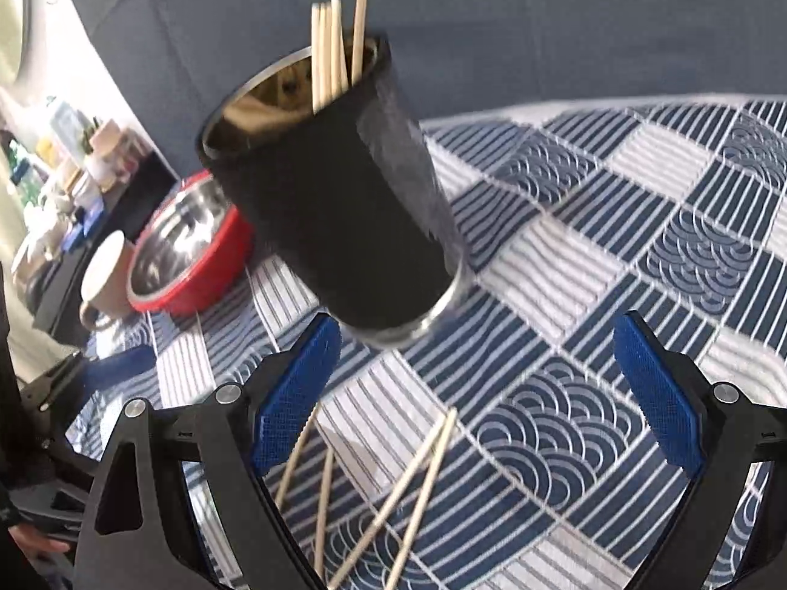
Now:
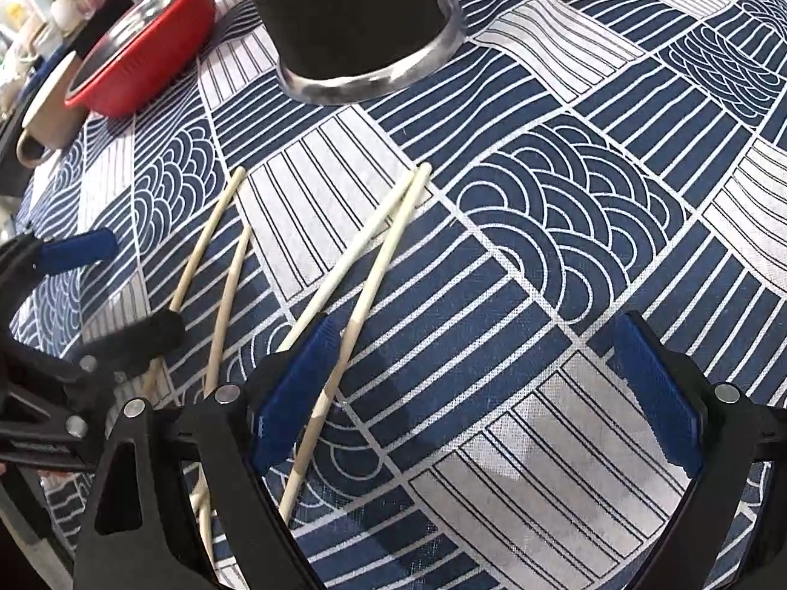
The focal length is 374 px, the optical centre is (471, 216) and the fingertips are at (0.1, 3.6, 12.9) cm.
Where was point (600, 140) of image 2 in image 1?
[581, 375]
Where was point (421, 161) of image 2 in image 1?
[450, 404]
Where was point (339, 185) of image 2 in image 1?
[393, 420]
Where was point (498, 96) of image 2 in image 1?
[502, 349]
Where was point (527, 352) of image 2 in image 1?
[527, 528]
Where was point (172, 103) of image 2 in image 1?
[233, 314]
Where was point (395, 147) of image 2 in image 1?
[430, 393]
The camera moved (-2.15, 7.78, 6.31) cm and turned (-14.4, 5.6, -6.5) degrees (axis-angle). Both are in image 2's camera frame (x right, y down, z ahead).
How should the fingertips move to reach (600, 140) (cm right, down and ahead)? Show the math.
In image 1: (581, 375)
Lens distortion: too large to triangulate
Depth ≈ 15.4 cm
Right of the camera ≈ 5.6 cm
Down from the camera ≈ -3.3 cm
Offset = (right, down, depth) - fingertips = (5.6, -3.3, 15.4) - (0.1, 3.6, 12.9) = (5.5, -6.9, 2.5) cm
Between the fingers? no
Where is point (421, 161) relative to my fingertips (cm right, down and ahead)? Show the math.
In image 1: (450, 404)
Lens distortion: too large to triangulate
Depth ≈ 15.4 cm
Right of the camera = (x - centre x) · depth / focal length = (421 - 471) · 15.4 / 374 = -2.1 cm
Down from the camera = (y - centre y) · depth / focal length = (161 - 216) · 15.4 / 374 = -2.3 cm
Offset = (right, down, depth) - fingertips = (-2.1, -2.3, 15.4) - (0.1, 3.6, 12.9) = (-2.2, -5.9, 2.5) cm
Between the fingers? no
